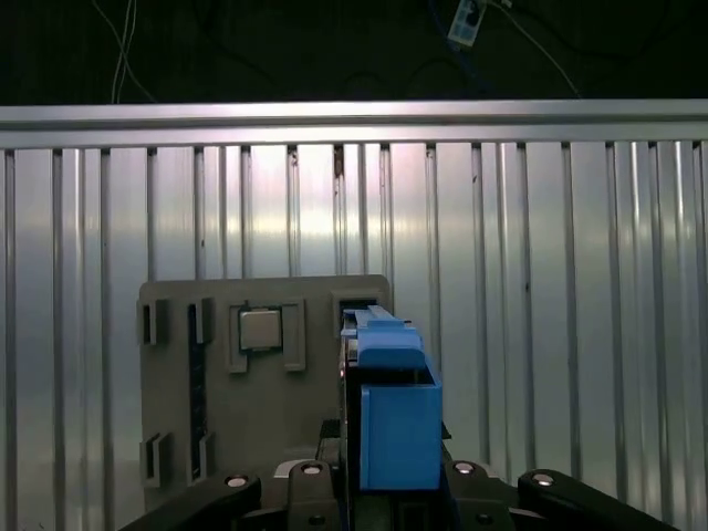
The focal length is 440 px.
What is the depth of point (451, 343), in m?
0.377
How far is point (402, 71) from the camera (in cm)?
122.8
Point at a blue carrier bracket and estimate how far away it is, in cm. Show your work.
Pixel: (402, 409)
Edge pixels: (361, 403), (440, 393)
Size in the image = sqrt((440 - 361)**2 + (403 - 393)**2) = 80 px
Real size ~ 2.0 cm
Depth = focal length * real size / size in the image = 440 * 2.0 / 80 = 11.0 cm
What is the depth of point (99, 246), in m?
0.371
